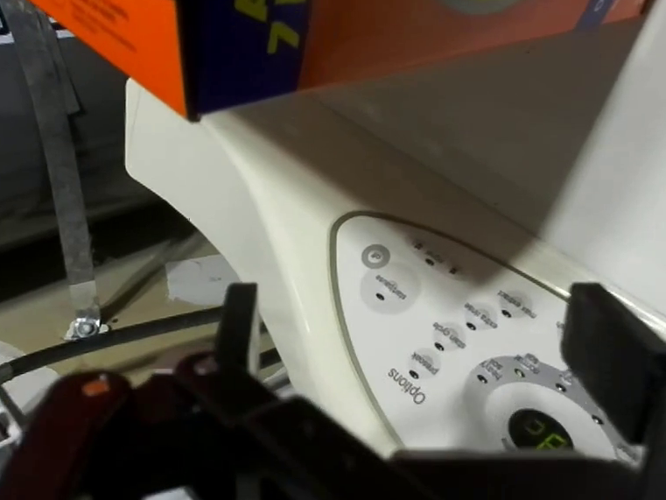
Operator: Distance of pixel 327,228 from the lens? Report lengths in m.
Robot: Pixel 327,228 is at a depth of 0.43 m.
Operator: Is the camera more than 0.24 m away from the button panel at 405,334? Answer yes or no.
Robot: yes
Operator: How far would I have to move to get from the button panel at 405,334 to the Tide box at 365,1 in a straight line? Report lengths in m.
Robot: The segment joining the button panel at 405,334 and the Tide box at 365,1 has a length of 0.24 m.
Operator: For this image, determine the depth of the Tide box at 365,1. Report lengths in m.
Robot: The estimated depth of the Tide box at 365,1 from the camera is 0.18 m.
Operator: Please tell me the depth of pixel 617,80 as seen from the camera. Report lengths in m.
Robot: The camera sees pixel 617,80 at a depth of 0.36 m.
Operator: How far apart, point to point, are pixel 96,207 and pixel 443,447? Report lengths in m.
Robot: The estimated distance from pixel 443,447 to pixel 96,207 is 0.63 m.
